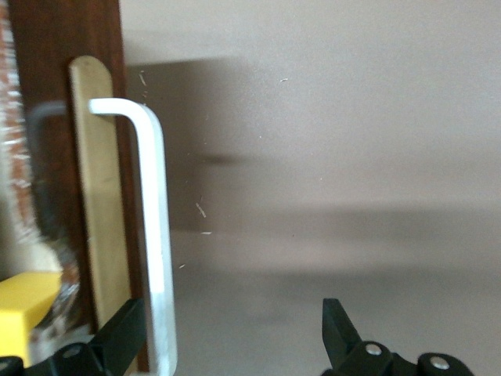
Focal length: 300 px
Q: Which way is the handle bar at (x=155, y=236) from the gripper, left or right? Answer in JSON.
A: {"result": "left"}
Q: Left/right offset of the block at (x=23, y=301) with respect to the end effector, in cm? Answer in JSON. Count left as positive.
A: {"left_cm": 10.8}
